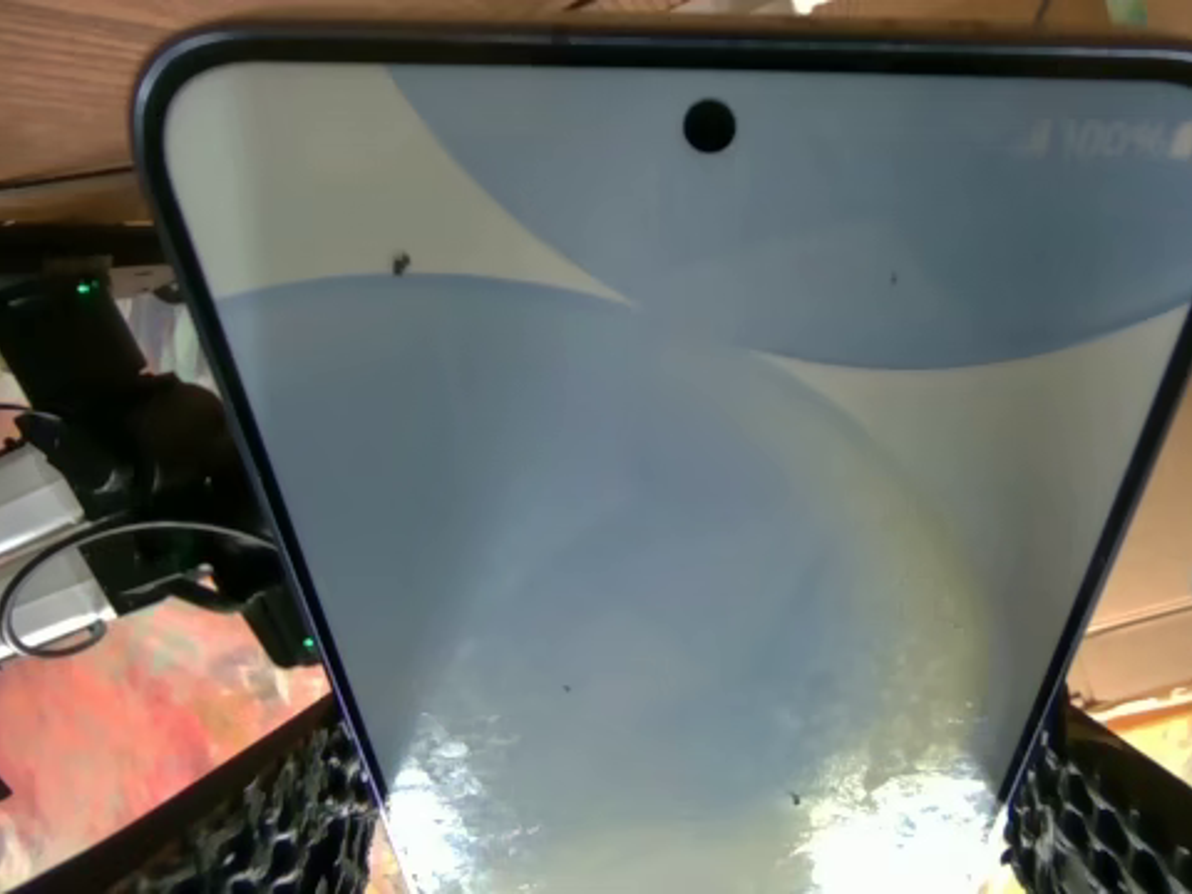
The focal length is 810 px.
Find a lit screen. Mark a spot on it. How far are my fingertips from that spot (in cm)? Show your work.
Where the fingertips would meet: at (704, 734), depth ~ 9.5 cm
Lit screen: at (711, 497), depth ~ 7.0 cm
Ahead = object depth - fingertip depth = 7.0 - 9.5 = -2.5 cm
Right of the fingertips ~ 0.1 cm
Down from the fingertips ~ -2.9 cm
Distance = sqrt(ahead**2 + right**2 + down**2) = sqrt((-2.5)**2 + 0.1**2 + (-2.9)**2) = 3.8 cm
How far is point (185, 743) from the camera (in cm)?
131.5
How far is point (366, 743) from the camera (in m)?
0.087
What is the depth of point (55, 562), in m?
0.452
